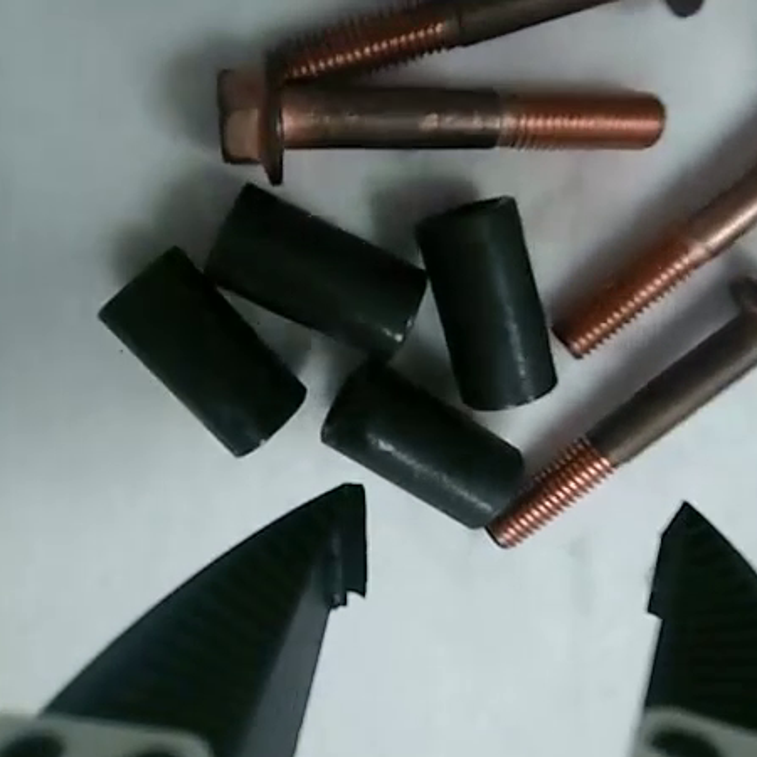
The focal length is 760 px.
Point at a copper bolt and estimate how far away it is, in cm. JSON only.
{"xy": [266, 118], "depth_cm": 11.7}
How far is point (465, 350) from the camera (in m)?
0.13
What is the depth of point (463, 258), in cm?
12.7
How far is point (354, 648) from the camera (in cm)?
16.2
